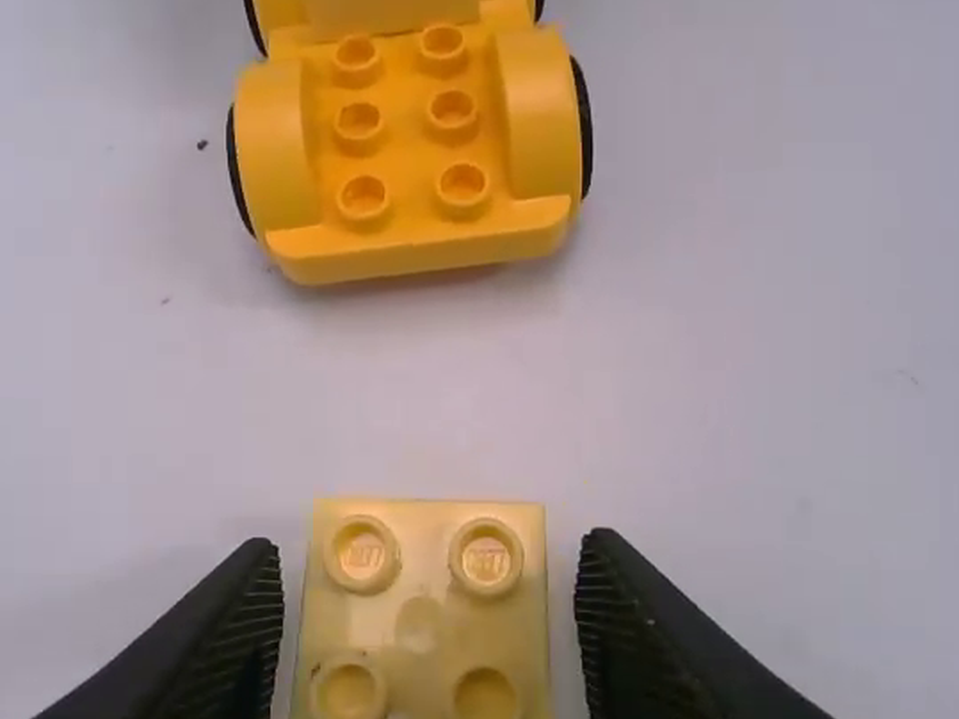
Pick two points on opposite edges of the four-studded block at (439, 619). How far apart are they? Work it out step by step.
Actual size: about 3.0 cm
Opposite edges: (301, 619), (547, 619)
Apparent size = 547 - 301 = 246 px
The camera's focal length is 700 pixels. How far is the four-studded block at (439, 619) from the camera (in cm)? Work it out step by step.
Distance from the camera = focal length * actual size / apparent size = 700 * 3.0 / 246 = 8.5 cm
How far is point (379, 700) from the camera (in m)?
0.081
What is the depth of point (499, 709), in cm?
8.1
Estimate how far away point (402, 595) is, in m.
0.087
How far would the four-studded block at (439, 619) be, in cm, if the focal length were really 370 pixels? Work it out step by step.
Distance from the camera = focal length * actual size / apparent size = 370 * 3.0 / 246 = 4.5 cm
